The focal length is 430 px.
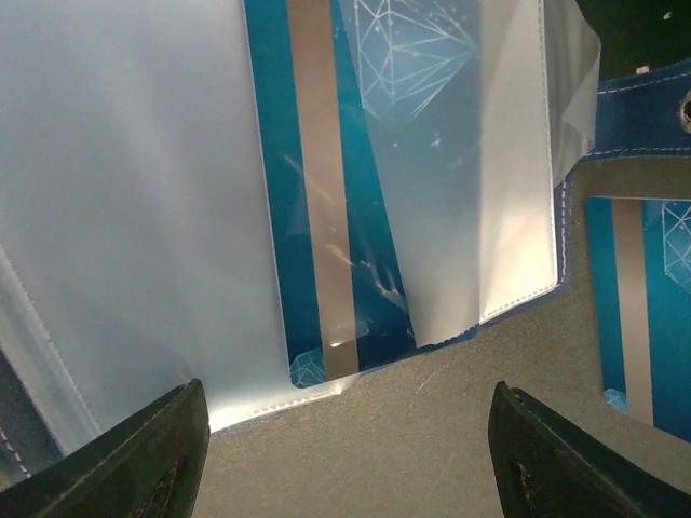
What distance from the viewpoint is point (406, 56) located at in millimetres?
91

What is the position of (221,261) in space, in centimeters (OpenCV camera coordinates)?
(-2.6, 0.0, 8.9)

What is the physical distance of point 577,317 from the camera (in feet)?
0.49

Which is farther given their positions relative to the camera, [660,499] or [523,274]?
[523,274]

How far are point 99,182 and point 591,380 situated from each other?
0.567ft

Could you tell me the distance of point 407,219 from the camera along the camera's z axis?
0.10 meters

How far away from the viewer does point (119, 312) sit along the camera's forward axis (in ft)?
0.28

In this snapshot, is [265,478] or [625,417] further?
[625,417]

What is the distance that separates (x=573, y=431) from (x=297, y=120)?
3.00 inches

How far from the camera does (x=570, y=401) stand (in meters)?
0.16

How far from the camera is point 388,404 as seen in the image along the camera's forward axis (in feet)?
0.42

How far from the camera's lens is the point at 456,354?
0.438 feet

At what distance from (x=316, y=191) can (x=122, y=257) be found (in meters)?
0.04

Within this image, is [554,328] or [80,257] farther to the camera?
[554,328]

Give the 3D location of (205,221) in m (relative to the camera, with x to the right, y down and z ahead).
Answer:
(-0.029, -0.008, 0.086)

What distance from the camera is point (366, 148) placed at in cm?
9.3

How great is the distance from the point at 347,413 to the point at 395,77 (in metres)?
0.09
